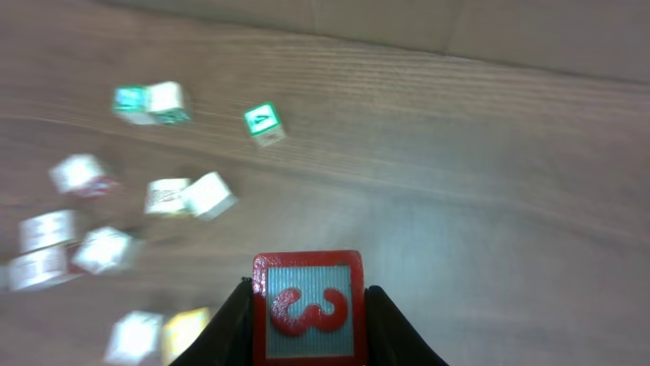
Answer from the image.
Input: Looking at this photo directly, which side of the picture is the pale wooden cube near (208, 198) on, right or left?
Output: left
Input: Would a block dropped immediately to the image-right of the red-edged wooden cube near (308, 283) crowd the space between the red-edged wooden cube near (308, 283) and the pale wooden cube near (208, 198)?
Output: no
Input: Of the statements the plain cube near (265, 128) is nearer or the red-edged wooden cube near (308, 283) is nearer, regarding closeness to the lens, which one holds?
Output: the red-edged wooden cube is nearer
